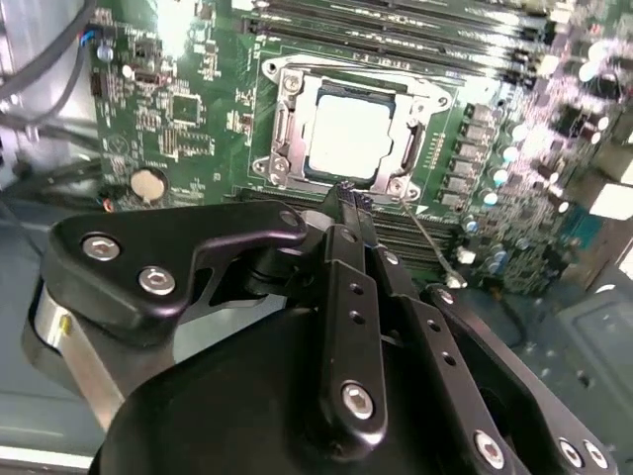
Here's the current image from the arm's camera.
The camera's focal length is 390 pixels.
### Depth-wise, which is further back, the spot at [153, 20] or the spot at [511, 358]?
spot at [153, 20]

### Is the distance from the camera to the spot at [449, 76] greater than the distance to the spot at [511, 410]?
yes

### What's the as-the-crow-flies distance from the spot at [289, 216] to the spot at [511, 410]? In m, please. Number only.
0.073

